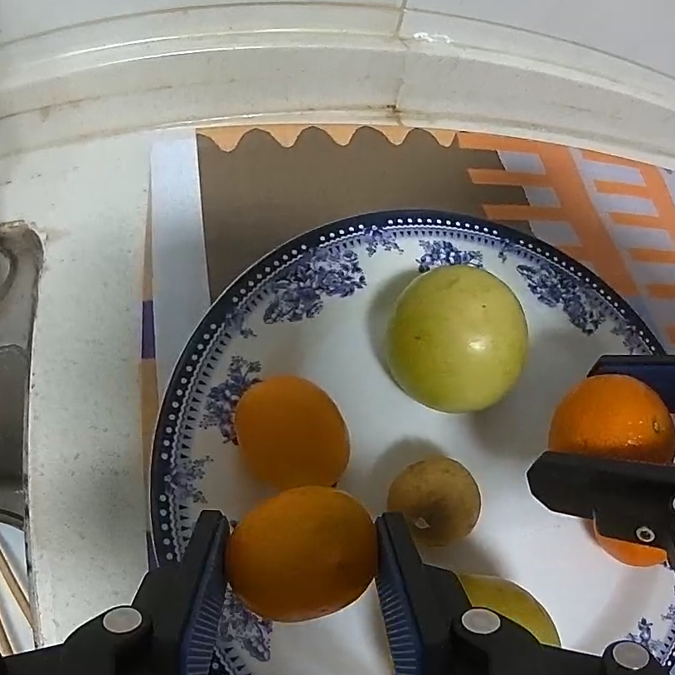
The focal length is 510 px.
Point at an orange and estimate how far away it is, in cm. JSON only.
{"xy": [299, 557], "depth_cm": 10.2}
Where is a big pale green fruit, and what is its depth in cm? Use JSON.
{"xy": [456, 344], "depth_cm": 14.7}
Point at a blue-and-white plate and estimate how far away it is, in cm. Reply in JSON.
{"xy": [308, 314], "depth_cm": 17.9}
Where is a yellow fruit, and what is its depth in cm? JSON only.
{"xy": [433, 493], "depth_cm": 13.9}
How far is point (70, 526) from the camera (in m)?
0.153
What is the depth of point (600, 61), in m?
0.226
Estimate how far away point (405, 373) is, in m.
0.159
